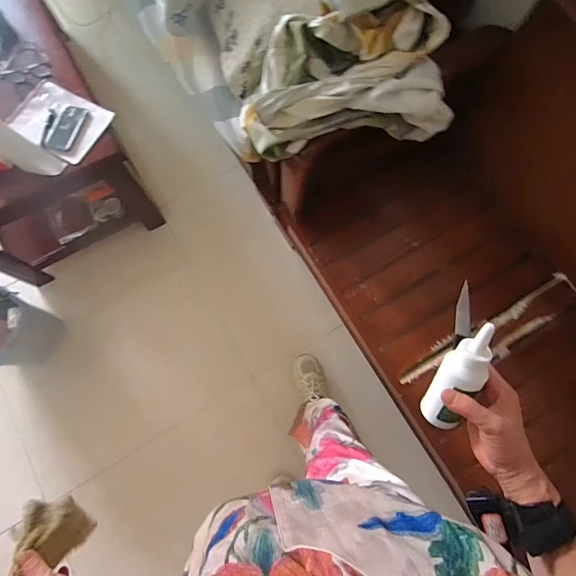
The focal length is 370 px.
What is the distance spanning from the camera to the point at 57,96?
1.094 metres

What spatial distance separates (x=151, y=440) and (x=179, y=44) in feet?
4.695

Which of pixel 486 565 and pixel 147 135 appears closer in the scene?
pixel 486 565

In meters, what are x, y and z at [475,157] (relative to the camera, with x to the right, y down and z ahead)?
(0.726, -0.508, 1.431)

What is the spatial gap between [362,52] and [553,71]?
64.2 cm

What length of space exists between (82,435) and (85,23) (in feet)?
5.985

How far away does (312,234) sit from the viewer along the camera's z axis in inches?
50.32

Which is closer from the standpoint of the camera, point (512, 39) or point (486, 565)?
point (486, 565)

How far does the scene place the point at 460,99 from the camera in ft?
4.457

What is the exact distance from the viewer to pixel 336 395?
1.486 m

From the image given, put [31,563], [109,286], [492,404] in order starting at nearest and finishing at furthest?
[492,404]
[31,563]
[109,286]

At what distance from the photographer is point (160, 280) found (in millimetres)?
1499

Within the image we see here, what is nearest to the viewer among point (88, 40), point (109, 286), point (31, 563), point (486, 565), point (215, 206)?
point (486, 565)

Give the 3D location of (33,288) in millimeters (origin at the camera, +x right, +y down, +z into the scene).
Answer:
(-970, -2, 1422)

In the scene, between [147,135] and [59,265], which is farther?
[147,135]

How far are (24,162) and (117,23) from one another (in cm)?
127.7

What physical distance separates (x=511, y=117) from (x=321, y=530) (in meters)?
1.450

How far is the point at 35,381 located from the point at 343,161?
1.287 m

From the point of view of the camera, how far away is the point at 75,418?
1.290 m

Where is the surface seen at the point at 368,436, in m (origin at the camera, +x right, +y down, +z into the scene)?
(0.305, 0.563, 1.422)

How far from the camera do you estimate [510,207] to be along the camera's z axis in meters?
1.432

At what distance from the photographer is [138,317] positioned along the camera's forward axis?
1442mm

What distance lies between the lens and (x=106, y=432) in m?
1.313
